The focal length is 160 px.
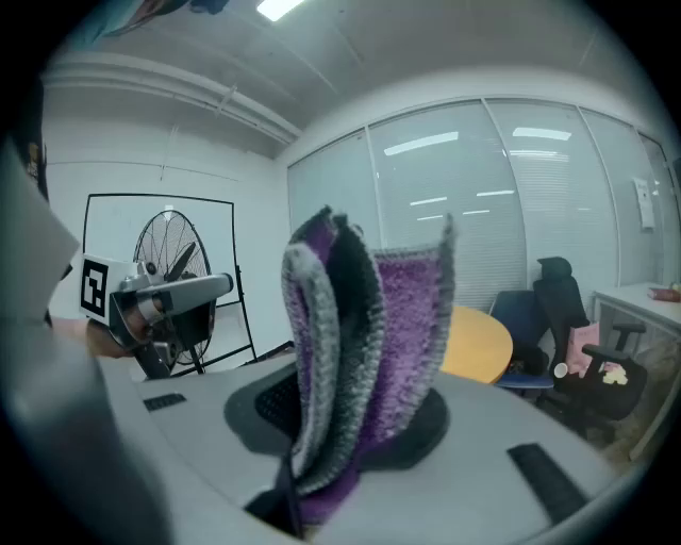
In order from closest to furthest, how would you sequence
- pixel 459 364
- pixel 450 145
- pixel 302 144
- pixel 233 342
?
1. pixel 459 364
2. pixel 450 145
3. pixel 233 342
4. pixel 302 144

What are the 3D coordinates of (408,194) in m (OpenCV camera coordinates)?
(0.514, -0.588, 1.119)

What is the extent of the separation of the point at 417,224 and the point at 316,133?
1.483 meters

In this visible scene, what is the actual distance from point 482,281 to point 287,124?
7.861 feet

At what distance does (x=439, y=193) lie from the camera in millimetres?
995

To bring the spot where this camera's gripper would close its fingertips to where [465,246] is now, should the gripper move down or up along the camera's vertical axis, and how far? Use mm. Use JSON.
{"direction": "up", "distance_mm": 221}

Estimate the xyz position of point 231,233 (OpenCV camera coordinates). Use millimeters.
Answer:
(-947, -318, 1212)

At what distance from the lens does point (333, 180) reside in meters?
1.436

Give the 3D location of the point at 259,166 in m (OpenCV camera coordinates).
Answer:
(-0.951, -1.204, 1.553)

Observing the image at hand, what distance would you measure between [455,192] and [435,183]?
0.159 m

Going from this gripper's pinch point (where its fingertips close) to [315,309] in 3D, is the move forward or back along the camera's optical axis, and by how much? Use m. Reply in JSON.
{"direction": "back", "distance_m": 0.051}

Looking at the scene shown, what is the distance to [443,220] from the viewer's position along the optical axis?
101.1 centimetres

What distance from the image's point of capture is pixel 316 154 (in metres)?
1.503

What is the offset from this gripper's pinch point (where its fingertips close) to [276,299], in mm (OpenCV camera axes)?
(-692, 259, 1533)

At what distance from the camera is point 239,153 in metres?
1.350

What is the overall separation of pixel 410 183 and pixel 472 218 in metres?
0.528

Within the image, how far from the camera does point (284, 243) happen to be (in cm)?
172.5

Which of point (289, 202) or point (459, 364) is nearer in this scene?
point (459, 364)

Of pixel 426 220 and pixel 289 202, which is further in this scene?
pixel 289 202

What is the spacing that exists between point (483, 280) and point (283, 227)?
1.918 m

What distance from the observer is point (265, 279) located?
5.142 feet

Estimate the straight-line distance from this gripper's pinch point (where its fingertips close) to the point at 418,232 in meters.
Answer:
1.215

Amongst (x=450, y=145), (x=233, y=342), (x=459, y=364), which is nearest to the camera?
(x=459, y=364)

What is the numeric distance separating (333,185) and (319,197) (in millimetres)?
187

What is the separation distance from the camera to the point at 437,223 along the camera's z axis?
3.390ft

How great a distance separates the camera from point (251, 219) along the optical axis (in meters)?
1.484

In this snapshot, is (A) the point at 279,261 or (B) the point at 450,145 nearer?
(B) the point at 450,145
